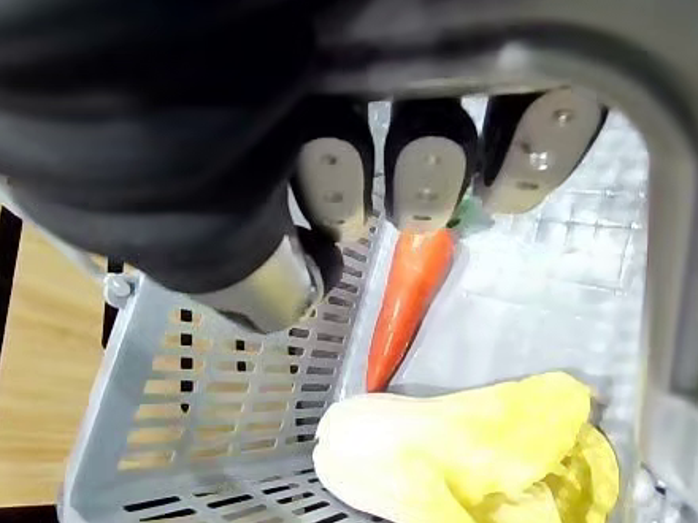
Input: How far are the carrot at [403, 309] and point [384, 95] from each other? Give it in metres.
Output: 0.302 m
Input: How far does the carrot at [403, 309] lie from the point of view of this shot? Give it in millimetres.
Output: 362 mm
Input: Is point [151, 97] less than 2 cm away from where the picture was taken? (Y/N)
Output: N
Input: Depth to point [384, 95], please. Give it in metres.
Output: 0.068 m
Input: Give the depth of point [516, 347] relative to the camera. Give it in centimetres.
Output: 33.6 cm
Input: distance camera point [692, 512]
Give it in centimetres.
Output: 10.9 cm
